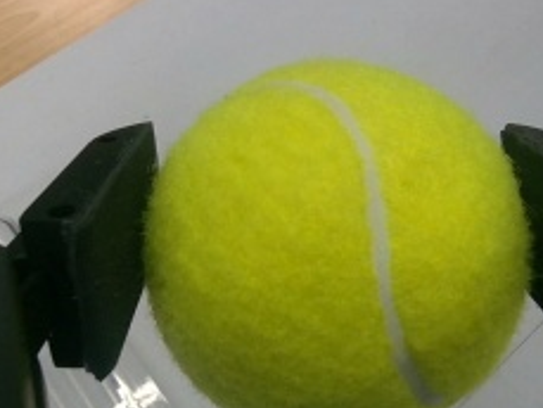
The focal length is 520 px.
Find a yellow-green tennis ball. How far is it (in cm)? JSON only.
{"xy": [337, 228], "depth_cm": 7.7}
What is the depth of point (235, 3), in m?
0.328
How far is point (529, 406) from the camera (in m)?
0.235
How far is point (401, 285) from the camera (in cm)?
7.7
